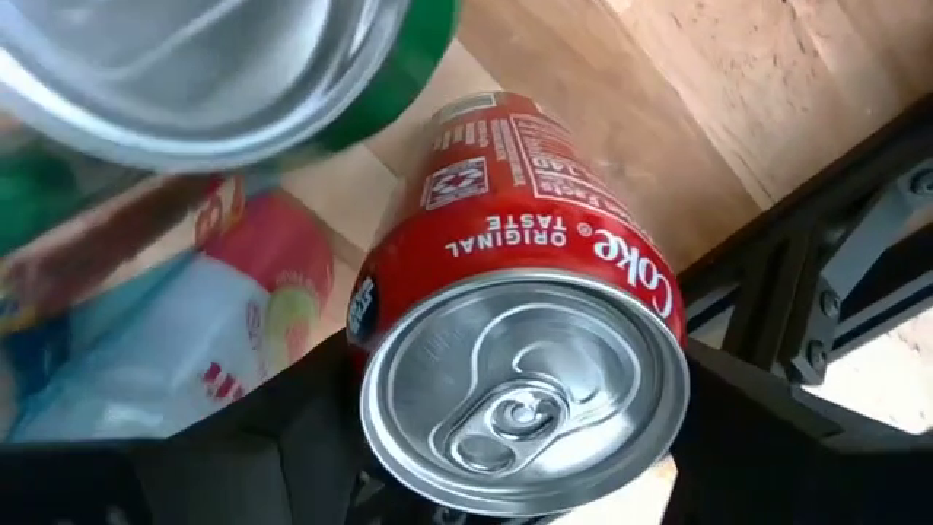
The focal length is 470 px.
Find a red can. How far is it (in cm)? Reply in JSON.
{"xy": [521, 371], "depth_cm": 7.8}
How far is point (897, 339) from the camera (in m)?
0.228
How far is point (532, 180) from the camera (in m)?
0.085
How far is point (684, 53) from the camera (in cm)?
16.8
